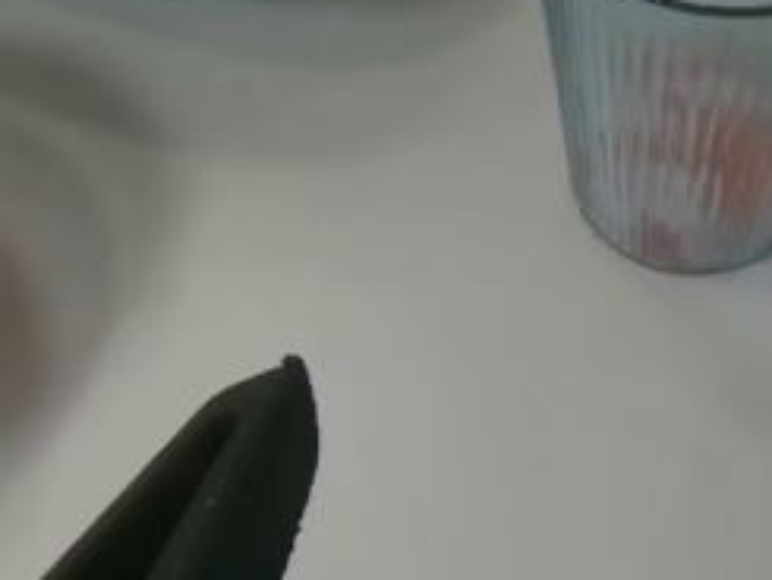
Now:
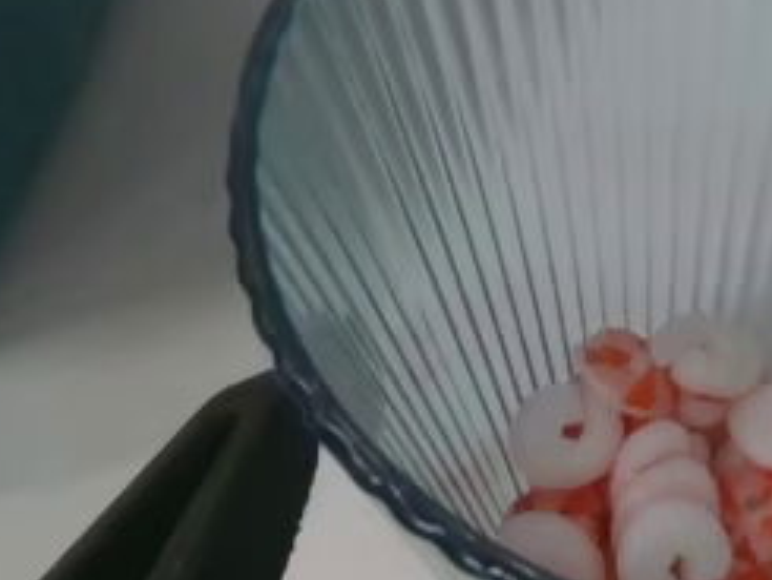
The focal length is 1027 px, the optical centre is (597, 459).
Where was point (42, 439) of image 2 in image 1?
[319, 50]
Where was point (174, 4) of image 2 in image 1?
out of view
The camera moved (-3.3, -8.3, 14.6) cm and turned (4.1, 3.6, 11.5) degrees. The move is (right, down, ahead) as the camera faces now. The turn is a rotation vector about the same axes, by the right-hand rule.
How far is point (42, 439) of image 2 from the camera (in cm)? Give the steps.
Same point in image 1: (319, 50)
Lens distortion: small
Corrected for the turn = (319, 50) rotated by (-4.1, -3.6, -11.5) degrees = (187, 194)
Parallax in y = 194 - 439 = -245 px
Pixels from centre = 194 - 459 = -265 px
Depth = (focal length · move down - pixels from centre · move ahead) / parallax = (1027 · (-8.3) - (-265) · 14.6) / (-245) = (-8524.1 - (-3869)) / (-245) = -4655.1 / (-245) = 19.0 cm
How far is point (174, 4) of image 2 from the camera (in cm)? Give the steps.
Same point in image 1: out of view, so can't triangulate
Depth by eye ≈ 23.1 cm
